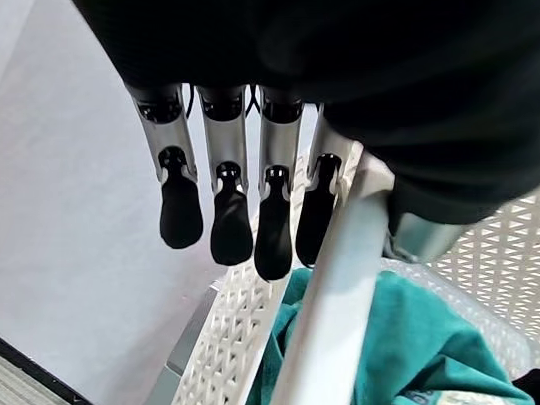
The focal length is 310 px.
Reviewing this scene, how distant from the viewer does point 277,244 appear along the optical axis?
0.356ft

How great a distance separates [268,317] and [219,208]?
64 mm

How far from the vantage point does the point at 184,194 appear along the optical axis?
11.3 centimetres

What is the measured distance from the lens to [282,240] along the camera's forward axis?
11.0 cm

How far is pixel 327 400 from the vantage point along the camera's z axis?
69 millimetres

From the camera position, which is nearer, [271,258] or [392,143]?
[392,143]

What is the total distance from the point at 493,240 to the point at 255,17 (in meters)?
0.270

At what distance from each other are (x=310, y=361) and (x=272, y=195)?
5.8cm

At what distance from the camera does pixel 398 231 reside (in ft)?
0.296

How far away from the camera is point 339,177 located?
4.12 inches

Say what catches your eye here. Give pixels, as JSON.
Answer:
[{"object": "rim bar", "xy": [327, 317]}]

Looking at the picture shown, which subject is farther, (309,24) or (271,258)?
(271,258)

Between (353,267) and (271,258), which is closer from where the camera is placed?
(353,267)

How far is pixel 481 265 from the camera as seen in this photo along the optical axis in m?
0.272

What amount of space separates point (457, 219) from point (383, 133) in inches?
1.29

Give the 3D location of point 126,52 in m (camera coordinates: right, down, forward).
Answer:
(-0.031, -0.032, 0.068)

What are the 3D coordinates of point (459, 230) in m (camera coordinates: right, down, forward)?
(0.049, 0.007, 0.081)

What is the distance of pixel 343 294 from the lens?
3.23 inches
